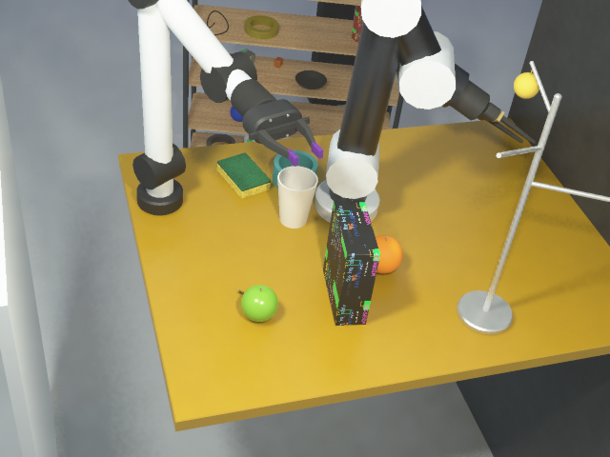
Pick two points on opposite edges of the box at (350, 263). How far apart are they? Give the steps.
Actual span ≈ 23.4 cm
Edge pixels: (342, 325), (360, 200)
Apparent span = √((360 − 342)² + (325 − 200)²) = 126 px
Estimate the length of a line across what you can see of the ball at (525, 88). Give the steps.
Actual span ≈ 3.9 cm
Edge pixels: (521, 75), (529, 97)
Apparent span = √((529 − 521)² + (97 − 75)²) = 23 px
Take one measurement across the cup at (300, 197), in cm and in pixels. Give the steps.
Actual span ≈ 7.0 cm
Edge pixels: (278, 197), (313, 197)
Apparent span = 313 − 278 = 35 px
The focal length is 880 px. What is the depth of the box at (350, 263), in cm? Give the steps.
Distance from the camera = focal length × actual span / apparent span = 880 × 23.4 / 126 = 163.4 cm
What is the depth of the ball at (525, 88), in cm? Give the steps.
Distance from the camera = focal length × actual span / apparent span = 880 × 3.9 / 23 = 149.2 cm
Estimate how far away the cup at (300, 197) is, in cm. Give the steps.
Distance from the camera = focal length × actual span / apparent span = 880 × 7.0 / 35 = 176.0 cm
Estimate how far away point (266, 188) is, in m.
1.906
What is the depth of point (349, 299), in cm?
159.3
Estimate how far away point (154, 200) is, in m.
1.802
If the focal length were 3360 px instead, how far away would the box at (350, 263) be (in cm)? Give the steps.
Distance from the camera = focal length × actual span / apparent span = 3360 × 23.4 / 126 = 624.0 cm
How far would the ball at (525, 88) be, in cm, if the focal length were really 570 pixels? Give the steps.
Distance from the camera = focal length × actual span / apparent span = 570 × 3.9 / 23 = 96.7 cm
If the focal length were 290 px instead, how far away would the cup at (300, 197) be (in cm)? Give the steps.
Distance from the camera = focal length × actual span / apparent span = 290 × 7.0 / 35 = 58.0 cm
